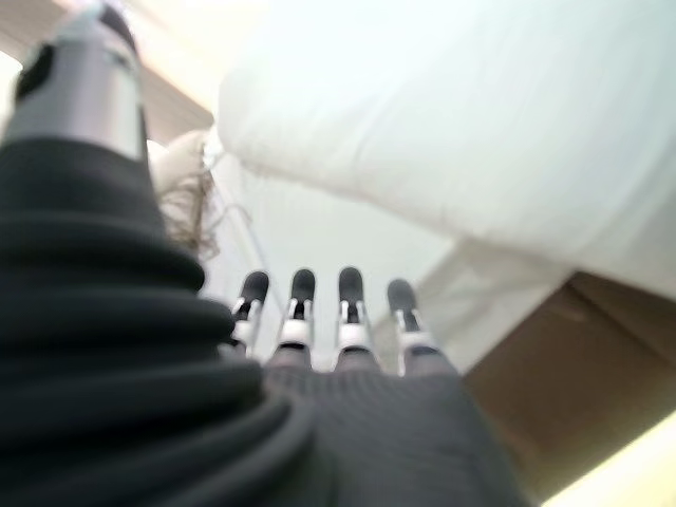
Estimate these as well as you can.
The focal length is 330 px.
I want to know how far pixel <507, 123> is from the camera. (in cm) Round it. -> 33 centimeters
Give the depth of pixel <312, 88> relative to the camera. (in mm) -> 580 millimeters
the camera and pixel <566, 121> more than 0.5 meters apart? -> no
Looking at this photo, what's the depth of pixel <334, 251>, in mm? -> 526 millimeters
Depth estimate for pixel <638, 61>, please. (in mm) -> 284 millimeters
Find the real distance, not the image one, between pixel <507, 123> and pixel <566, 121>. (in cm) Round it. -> 5 centimeters
